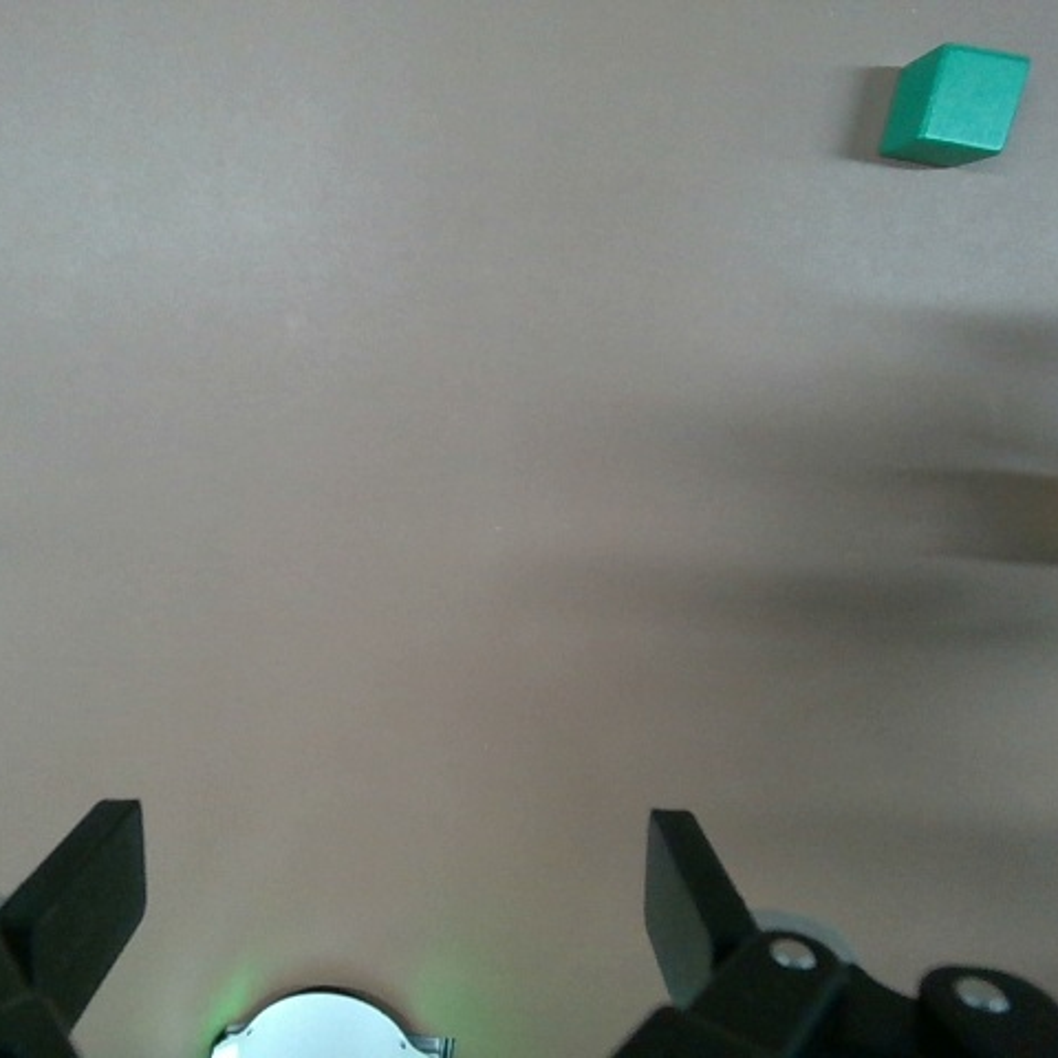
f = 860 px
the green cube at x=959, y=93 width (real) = 6.3 centimeters.
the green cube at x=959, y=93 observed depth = 46.3 centimeters.
